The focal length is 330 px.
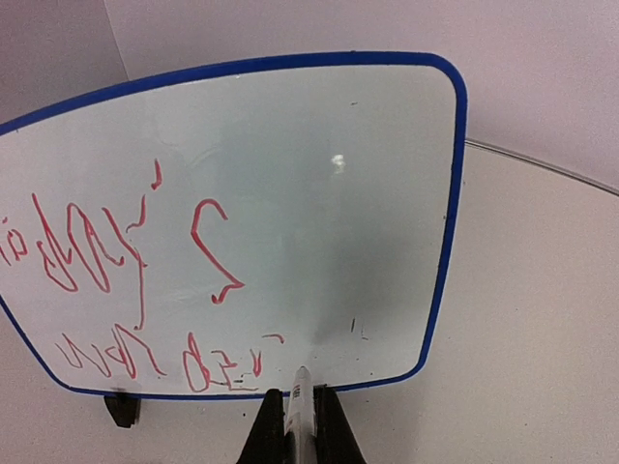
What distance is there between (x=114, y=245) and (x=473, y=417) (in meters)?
0.275

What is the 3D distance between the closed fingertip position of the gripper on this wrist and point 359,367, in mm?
127

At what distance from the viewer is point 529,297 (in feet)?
0.890

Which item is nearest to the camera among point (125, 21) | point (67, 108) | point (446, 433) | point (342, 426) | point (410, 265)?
point (342, 426)

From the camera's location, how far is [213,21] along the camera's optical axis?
471mm

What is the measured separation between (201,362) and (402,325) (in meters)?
0.130

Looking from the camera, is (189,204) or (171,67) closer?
(189,204)

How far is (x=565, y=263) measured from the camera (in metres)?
0.291

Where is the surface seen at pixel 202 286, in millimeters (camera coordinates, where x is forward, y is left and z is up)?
(170, 52, -27)

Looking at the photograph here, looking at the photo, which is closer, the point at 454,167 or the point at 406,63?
the point at 406,63

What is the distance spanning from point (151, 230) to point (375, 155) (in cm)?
11.1

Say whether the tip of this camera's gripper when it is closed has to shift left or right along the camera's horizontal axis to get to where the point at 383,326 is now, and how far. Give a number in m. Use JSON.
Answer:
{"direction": "right", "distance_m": 0.047}

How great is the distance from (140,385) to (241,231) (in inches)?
6.17

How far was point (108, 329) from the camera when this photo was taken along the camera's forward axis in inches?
7.19

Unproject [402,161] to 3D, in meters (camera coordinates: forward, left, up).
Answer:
(0.142, -0.045, 0.033)

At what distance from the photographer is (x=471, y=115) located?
43.4 cm

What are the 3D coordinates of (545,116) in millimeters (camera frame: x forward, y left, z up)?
(377, -355, 174)

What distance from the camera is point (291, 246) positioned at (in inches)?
6.31

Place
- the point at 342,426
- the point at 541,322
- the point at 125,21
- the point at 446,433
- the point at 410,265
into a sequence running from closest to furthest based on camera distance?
the point at 342,426, the point at 410,265, the point at 446,433, the point at 541,322, the point at 125,21

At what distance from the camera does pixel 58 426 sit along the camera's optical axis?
211mm

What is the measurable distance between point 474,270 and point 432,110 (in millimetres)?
219

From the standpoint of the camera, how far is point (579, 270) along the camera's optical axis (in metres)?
0.283

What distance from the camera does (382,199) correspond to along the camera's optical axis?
150mm

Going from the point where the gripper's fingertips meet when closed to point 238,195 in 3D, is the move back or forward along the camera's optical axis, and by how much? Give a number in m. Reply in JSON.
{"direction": "forward", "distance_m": 0.052}

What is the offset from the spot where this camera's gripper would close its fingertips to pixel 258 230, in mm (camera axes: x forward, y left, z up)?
(61, 22, 54)

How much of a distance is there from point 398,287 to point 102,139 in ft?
0.549

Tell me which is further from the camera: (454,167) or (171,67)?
(171,67)
